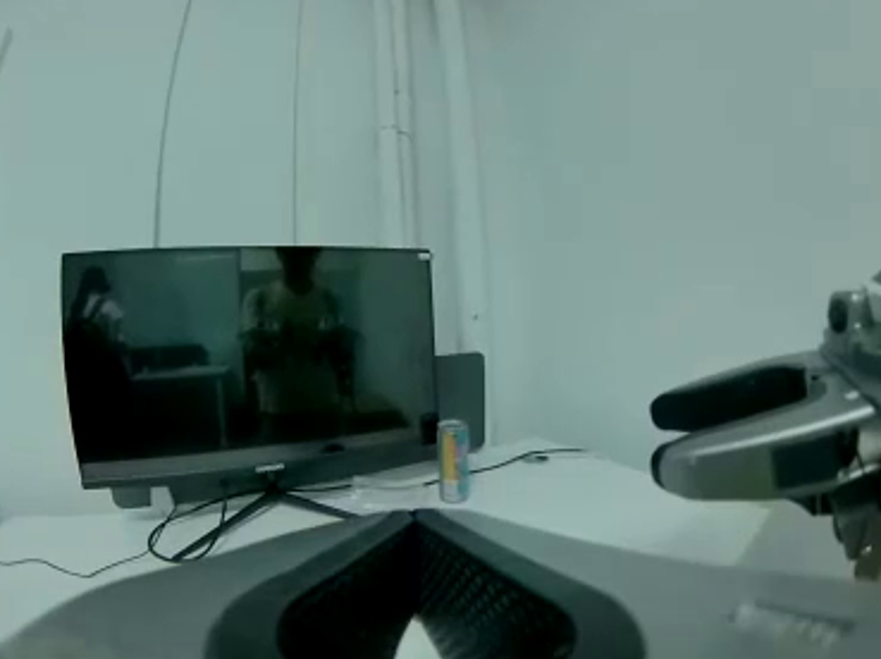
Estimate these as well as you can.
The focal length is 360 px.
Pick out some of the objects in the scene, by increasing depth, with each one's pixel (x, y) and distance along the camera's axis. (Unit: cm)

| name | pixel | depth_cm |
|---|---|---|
| black computer monitor | [194, 373] | 49.7 |
| blue beverage can | [452, 435] | 59.5 |
| black speaker | [459, 378] | 79.0 |

